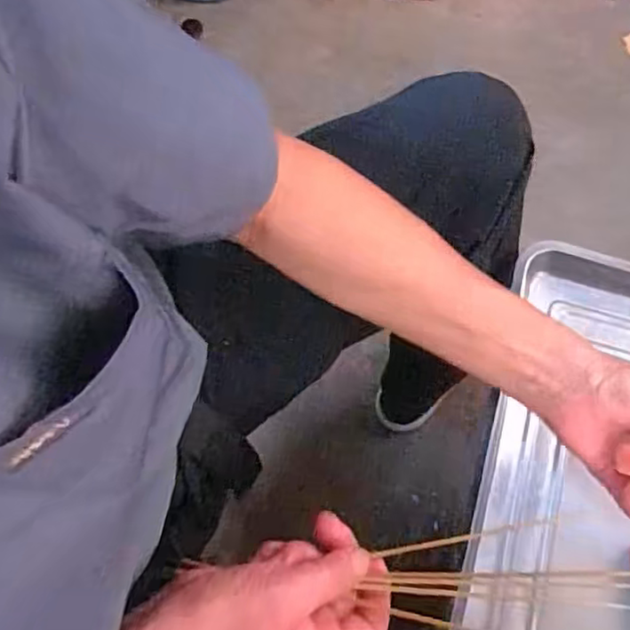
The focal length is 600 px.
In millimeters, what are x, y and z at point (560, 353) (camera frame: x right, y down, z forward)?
(157, 23, 366)

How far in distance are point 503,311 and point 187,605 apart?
0.235m

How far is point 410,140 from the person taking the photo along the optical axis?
0.407 meters

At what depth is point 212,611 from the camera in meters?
0.353

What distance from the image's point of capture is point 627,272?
539mm

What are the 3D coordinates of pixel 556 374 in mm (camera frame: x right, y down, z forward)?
(155, 36, 368)

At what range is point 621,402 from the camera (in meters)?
0.358

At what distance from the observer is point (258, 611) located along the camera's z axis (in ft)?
1.148

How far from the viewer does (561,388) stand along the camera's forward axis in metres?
0.368

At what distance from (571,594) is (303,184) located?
394 mm

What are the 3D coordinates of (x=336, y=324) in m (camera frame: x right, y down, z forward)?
(0.022, 0.003, 0.486)

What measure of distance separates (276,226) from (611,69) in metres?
0.889

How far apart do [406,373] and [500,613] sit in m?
0.323

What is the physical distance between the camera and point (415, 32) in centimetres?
102.4

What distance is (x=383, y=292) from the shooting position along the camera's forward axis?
36.8 cm

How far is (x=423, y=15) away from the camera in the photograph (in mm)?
1017
